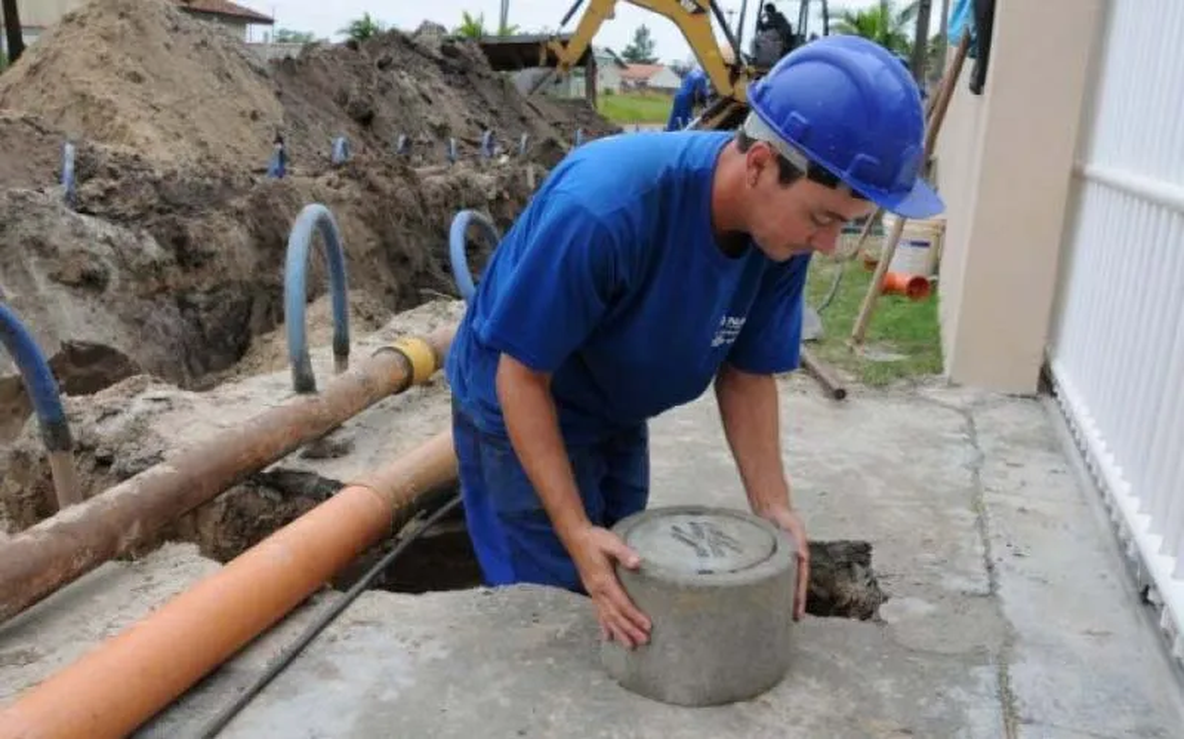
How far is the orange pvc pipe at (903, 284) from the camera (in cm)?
804.7
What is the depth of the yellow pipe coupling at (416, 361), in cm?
459.2
